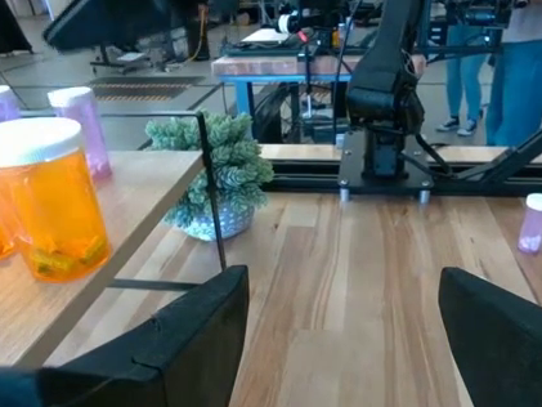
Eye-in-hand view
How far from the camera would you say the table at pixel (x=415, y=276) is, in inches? 16.2 inches
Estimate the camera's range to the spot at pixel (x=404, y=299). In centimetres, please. 38.2 centimetres
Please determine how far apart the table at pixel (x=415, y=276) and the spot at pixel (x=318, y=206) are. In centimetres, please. 18.0 centimetres
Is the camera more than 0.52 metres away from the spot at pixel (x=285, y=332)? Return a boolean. false
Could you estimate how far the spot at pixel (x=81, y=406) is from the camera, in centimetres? 4.1 centimetres
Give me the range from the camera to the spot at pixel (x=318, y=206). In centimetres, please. 55.5 centimetres
